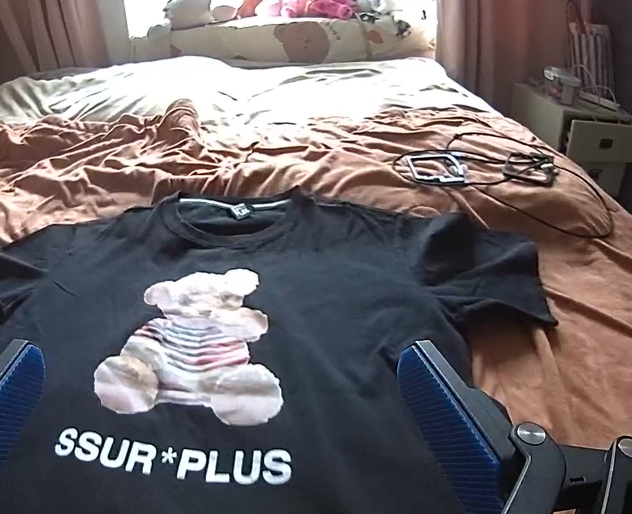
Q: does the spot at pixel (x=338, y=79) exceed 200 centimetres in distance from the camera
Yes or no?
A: No
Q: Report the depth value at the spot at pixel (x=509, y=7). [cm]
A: 134.2 centimetres or so.
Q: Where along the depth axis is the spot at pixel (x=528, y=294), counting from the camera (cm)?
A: Roughly 42.8 centimetres from the viewpoint.
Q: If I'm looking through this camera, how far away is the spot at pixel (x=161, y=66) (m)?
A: Estimated at 1.150 metres.
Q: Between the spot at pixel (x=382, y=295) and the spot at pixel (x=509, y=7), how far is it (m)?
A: The distance is about 1.490 metres.
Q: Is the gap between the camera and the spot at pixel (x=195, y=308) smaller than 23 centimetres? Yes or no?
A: No
